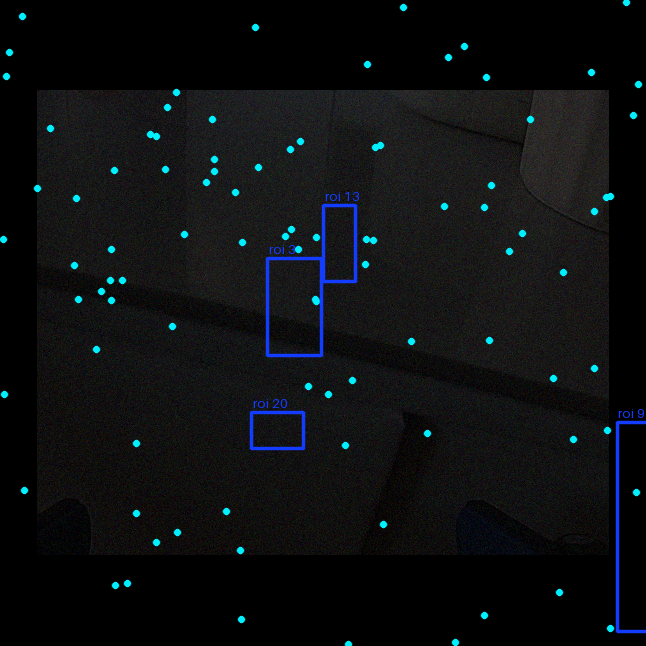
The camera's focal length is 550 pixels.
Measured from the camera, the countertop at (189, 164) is 228 millimetres away.
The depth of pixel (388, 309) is 158 millimetres.
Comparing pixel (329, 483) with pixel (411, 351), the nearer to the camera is pixel (411, 351).
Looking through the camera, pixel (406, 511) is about 177 millimetres away.
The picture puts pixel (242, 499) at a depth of 189 millimetres.
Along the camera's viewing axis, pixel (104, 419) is 182 millimetres out.
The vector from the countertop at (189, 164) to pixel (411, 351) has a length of 136 millimetres.
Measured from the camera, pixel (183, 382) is 163 millimetres away.
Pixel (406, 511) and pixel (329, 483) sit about 28 millimetres from each other.
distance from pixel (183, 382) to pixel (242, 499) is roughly 53 millimetres
